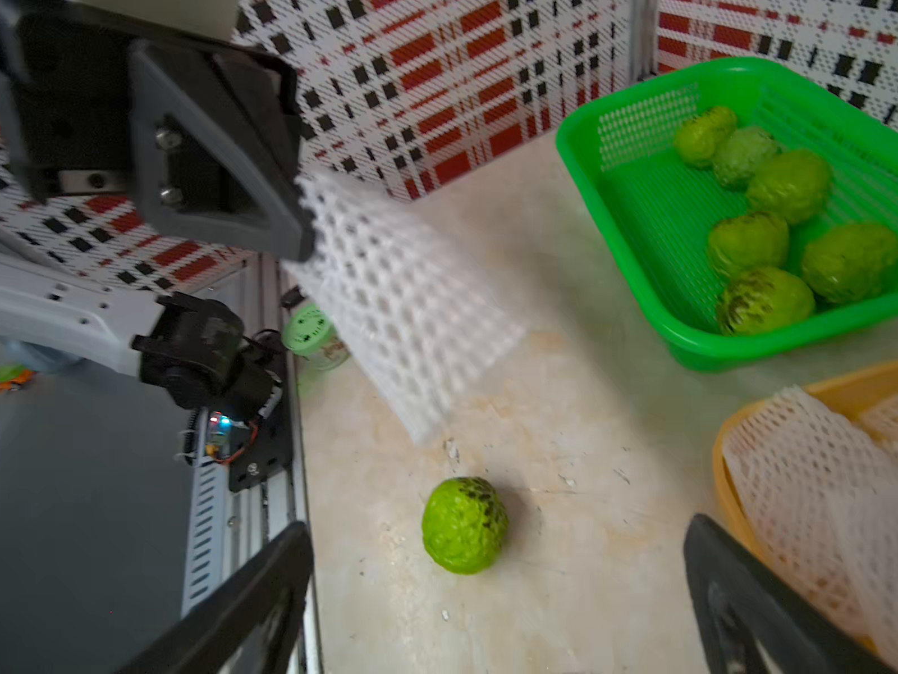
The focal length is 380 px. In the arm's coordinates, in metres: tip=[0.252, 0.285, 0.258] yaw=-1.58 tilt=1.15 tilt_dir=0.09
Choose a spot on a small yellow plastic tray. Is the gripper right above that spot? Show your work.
Small yellow plastic tray: pixel (876, 382)
Going straight down, the gripper lands at: (560, 620)
Error right in the picture: about 0.245 m
Error up in the picture: about 0.125 m
Picture right, in the arm's axes = (cos(yaw), sin(yaw)) = (cos(-1.58), sin(-1.58)) = (-0.009, -1.000)
Picture up, in the arm's axes = (-sin(yaw), cos(yaw)) = (1.000, -0.009)
Move = error right * picture right + error up * picture up = 0.245 * (-0.009, -1.000) + 0.125 * (1.000, -0.009) = (0.123, -0.246) m
New position = tip + move = (0.252, 0.285) + (0.123, -0.246) = (0.375, 0.039) m
Distance to move = sqrt(0.123^2 + (-0.246)^2) = 0.275 m
Lined up (within 0.02 m)? 0.275 >= 0.02, so no
